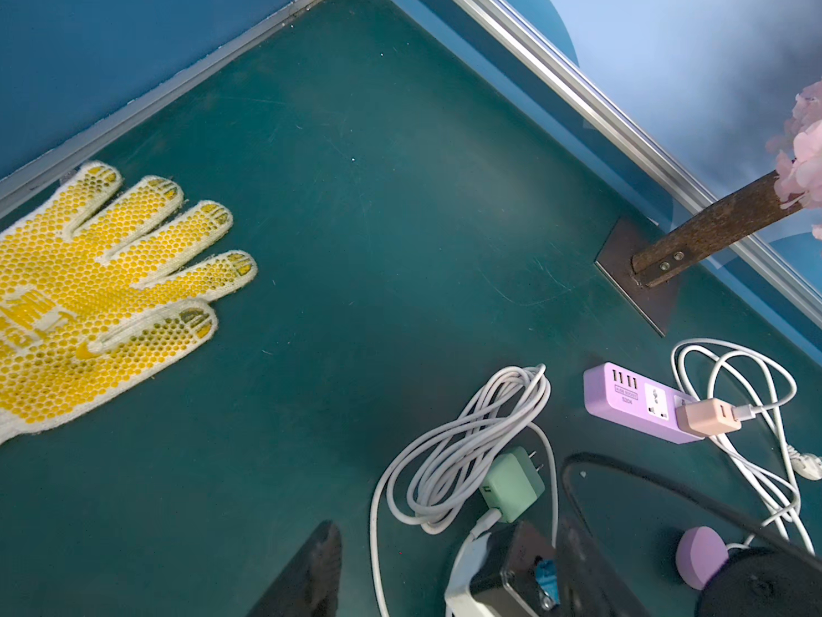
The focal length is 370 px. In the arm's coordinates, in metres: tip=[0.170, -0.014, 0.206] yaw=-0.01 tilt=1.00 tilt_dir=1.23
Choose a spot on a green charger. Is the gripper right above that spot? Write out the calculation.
Green charger: at (514, 485)
Spot straight below the gripper: (317, 514)
Gap right in the picture ≈ 0.143 m
Gap up in the picture ≈ 0.018 m
Picture right, in the arm's axes = (cos(yaw), sin(yaw)) = (cos(-0.01), sin(-0.01)) = (1.000, -0.010)
Picture up, in the arm's axes = (-sin(yaw), cos(yaw)) = (0.010, 1.000)
Move = gap right × picture right + gap up × picture up = 0.143 × (1.000, -0.010) + 0.018 × (0.010, 1.000) = (0.143, 0.017) m
Goal = tip + move = (0.170, -0.014) + (0.143, 0.017) = (0.313, 0.003) m
Length of the move = √(0.143² + 0.017²) = 0.144 m
Lined up (within 0.02 m)? 0.144 ≥ 0.02, so no
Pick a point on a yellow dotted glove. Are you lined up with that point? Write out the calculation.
Yellow dotted glove: at (54, 307)
Spot straight below the gripper: (317, 514)
Gap right in the picture ≈ -0.173 m
Gap up in the picture ≈ 0.108 m
Picture right, in the arm's axes = (cos(yaw), sin(yaw)) = (cos(-0.01), sin(-0.01)) = (1.000, -0.010)
Picture up, in the arm's axes = (-sin(yaw), cos(yaw)) = (0.010, 1.000)
Move = gap right × picture right + gap up × picture up = -0.173 × (1.000, -0.010) + 0.108 × (0.010, 1.000) = (-0.172, 0.110) m
Goal = tip + move = (0.170, -0.014) + (-0.172, 0.110) = (-0.002, 0.096) m
Length of the move = √((-0.172)² + 0.110²) = 0.204 m
Lined up (within 0.02 m)? 0.204 ≥ 0.02, so no
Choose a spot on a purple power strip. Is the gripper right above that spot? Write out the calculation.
Purple power strip: at (636, 401)
Spot straight below the gripper: (317, 514)
Gap right in the picture ≈ 0.306 m
Gap up in the picture ≈ 0.096 m
Picture right, in the arm's axes = (cos(yaw), sin(yaw)) = (cos(-0.01), sin(-0.01)) = (1.000, -0.010)
Picture up, in the arm's axes = (-sin(yaw), cos(yaw)) = (0.010, 1.000)
Move = gap right × picture right + gap up × picture up = 0.306 × (1.000, -0.010) + 0.096 × (0.010, 1.000) = (0.307, 0.093) m
Goal = tip + move = (0.170, -0.014) + (0.307, 0.093) = (0.477, 0.079) m
Length of the move = √(0.307² + 0.093²) = 0.321 m
Lined up (within 0.02 m)? 0.321 ≥ 0.02, so no
